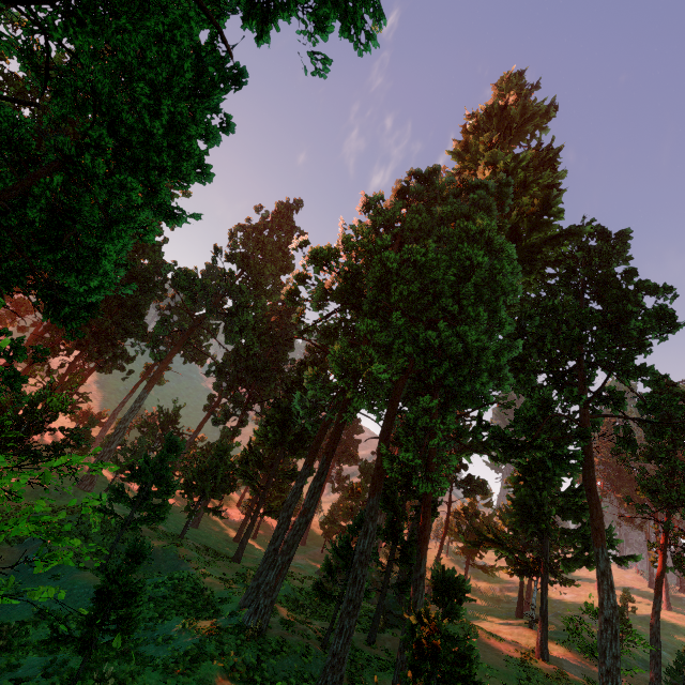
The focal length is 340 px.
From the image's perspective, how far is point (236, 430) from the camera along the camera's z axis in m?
40.6

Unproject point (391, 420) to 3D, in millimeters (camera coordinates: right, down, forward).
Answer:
(2488, 3965, 17500)

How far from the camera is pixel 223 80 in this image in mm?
16156

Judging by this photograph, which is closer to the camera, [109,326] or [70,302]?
[70,302]

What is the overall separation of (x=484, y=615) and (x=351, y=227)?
144 ft

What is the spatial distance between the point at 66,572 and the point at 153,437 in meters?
31.1

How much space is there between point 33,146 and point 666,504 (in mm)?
49918

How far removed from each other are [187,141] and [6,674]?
1931cm

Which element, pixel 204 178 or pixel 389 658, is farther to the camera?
pixel 389 658

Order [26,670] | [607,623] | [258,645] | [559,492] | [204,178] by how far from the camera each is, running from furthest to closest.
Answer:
[559,492] > [607,623] > [204,178] > [258,645] > [26,670]

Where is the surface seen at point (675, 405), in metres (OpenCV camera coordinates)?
(21.61, 4.06, 22.20)

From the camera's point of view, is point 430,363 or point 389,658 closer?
point 430,363

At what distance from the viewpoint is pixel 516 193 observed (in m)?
34.1

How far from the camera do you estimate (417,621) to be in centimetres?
1050

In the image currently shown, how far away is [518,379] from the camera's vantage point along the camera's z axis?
23.0 m

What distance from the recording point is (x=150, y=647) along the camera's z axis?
14.1 m

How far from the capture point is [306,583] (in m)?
28.8

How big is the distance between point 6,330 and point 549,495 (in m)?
41.2

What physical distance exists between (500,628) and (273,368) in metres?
37.1

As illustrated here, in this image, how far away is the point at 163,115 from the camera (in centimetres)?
1252

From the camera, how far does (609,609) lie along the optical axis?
18047 mm

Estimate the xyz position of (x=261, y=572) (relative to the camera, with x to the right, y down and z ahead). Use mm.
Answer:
(-4372, 12422, 18531)

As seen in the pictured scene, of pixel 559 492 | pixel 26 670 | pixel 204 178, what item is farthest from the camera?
pixel 559 492
